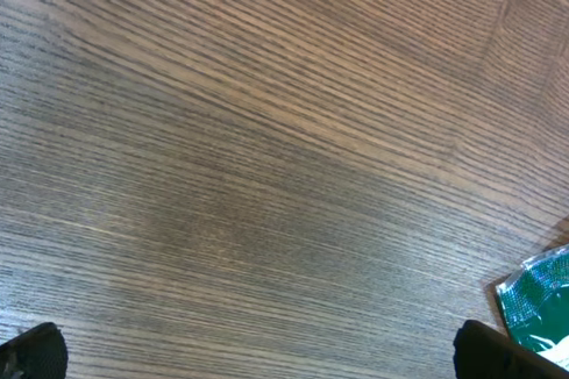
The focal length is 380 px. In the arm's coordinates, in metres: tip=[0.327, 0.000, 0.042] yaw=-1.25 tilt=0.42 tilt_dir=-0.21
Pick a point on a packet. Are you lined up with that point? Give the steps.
Packet: at (566, 298)
Where the gripper would land: (229, 282)
Offset right in the image ≈ 0.166 m
Offset up in the image ≈ -0.016 m
Image right, in the arm's axes = (cos(yaw), sin(yaw)) = (cos(-1.25), sin(-1.25)) = (0.315, -0.949)
Image up, in the arm's axes = (-sin(yaw), cos(yaw)) = (0.949, 0.315)
Move = offset right × image right + offset up × image up = 0.166 × (0.315, -0.949) + (-0.016) × (0.949, 0.315) = (0.037, -0.163) m
Target = tip + move = (0.327, 0.000) + (0.037, -0.163) = (0.364, -0.163) m
Length of the move = √(0.037² + (-0.163)²) = 0.167 m
Lined up (within 0.02 m)? 0.167 ≥ 0.02, so no
